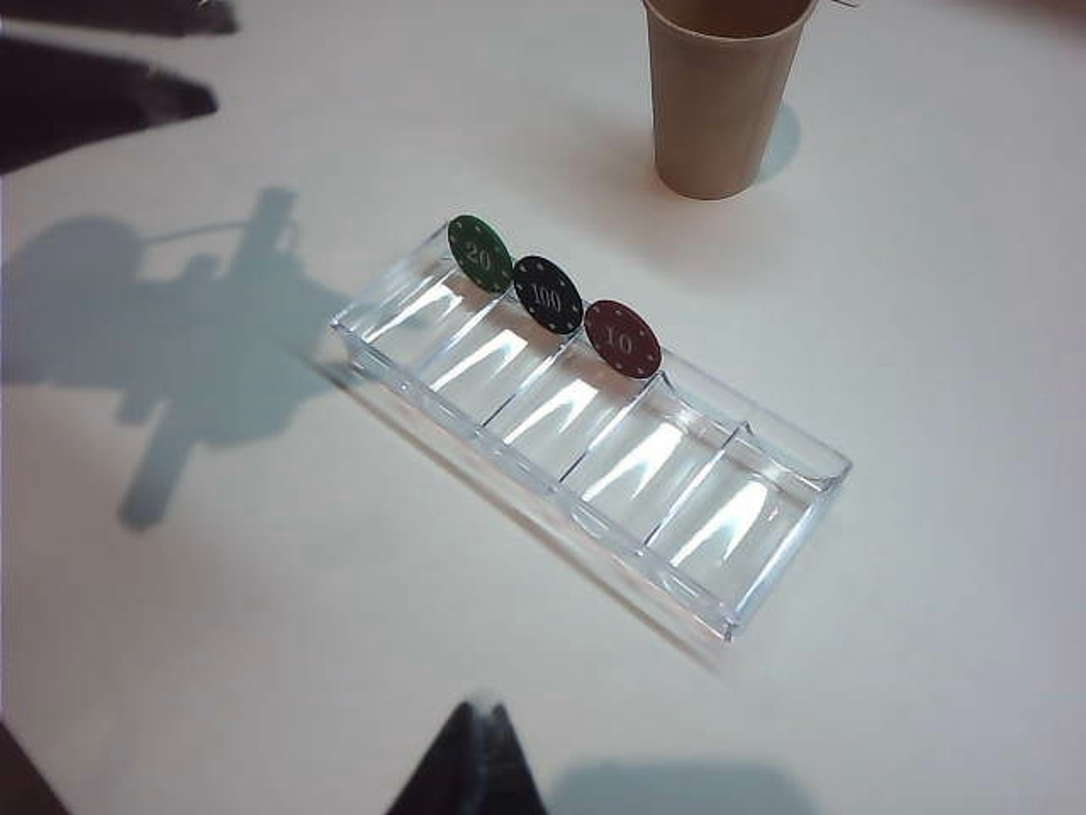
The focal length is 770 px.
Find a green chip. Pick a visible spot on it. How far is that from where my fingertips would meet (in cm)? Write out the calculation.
Where the fingertips would meet: pixel (480, 705), depth ≈ 9.6 cm
Green chip: pixel (481, 253), depth ≈ 34.6 cm
Ahead = object depth − fingertip depth = 34.6 − 9.6 = 25.0 cm
Right of the fingertips ≈ -2.3 cm
Down from the fingertips ≈ -10.5 cm
Total distance = √(ahead² + right² + down²) = √(25.0² + (-2.3)² + (-10.5)²) = 27.2 cm
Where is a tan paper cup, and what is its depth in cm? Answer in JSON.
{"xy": [722, 55], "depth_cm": 30.8}
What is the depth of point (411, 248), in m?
0.38
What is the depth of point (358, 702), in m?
0.27
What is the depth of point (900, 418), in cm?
31.4
